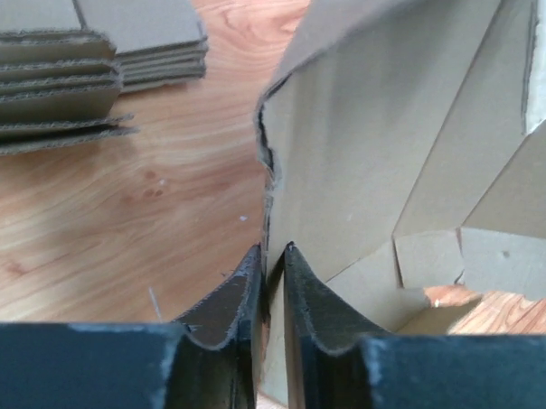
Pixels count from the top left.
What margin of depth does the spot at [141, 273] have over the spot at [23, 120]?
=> 0.055 meters
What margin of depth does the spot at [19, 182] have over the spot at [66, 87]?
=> 0.042 meters
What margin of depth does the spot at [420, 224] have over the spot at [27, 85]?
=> 0.081 meters
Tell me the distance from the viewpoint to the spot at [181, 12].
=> 0.210 meters
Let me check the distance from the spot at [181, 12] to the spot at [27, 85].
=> 0.101 meters
